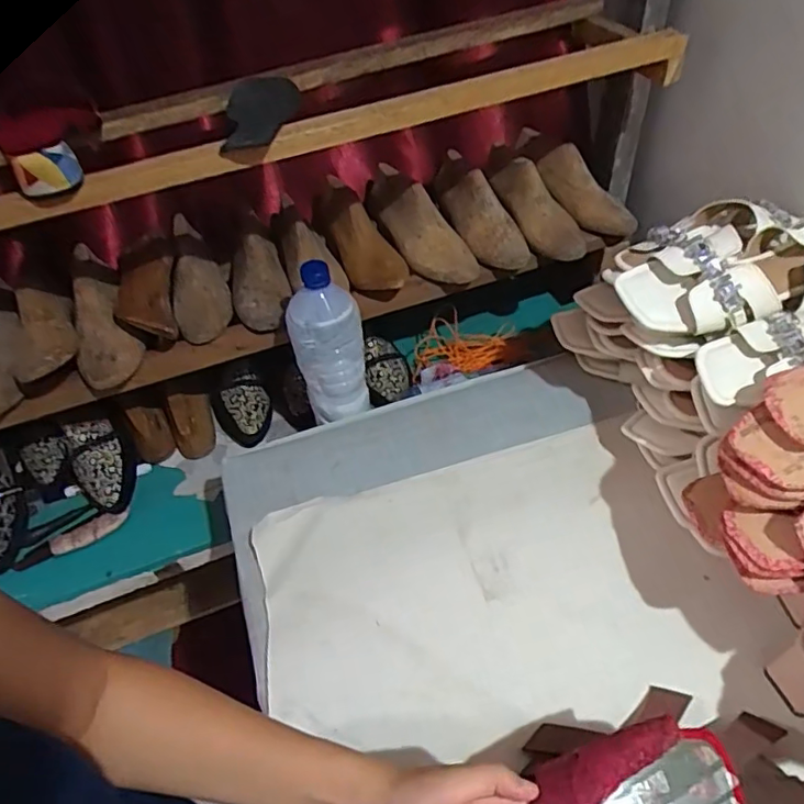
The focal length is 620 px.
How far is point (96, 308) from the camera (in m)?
0.741
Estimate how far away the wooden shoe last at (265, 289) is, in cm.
79.4
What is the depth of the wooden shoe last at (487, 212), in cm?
87.7
